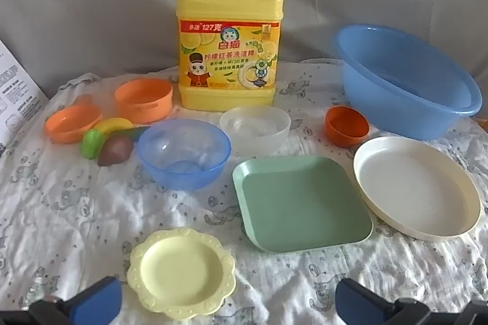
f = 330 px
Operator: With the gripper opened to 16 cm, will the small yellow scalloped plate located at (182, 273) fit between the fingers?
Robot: Yes.
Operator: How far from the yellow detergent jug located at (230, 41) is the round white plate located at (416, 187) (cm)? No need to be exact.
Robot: 32 cm.
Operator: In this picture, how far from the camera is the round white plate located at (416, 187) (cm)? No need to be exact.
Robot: 40 cm.
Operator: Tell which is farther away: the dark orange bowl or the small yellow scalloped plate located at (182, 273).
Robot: The dark orange bowl.
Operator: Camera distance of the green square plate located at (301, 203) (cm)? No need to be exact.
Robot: 38 cm.
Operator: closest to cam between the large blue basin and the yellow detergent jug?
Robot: The yellow detergent jug.
